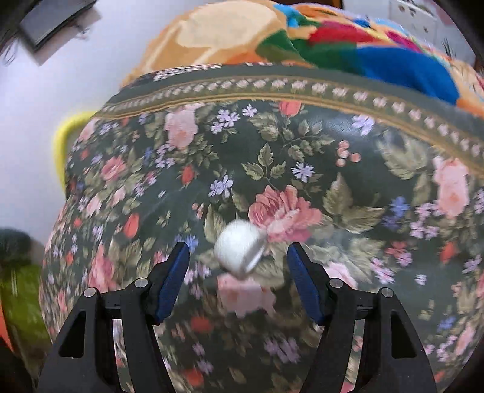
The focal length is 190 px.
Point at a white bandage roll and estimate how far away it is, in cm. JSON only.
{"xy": [241, 245], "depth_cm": 12.0}
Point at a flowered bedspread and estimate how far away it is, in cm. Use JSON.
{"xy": [363, 171], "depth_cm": 11.1}
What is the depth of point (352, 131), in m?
0.112
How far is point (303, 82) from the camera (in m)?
0.135
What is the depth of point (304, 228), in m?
0.137
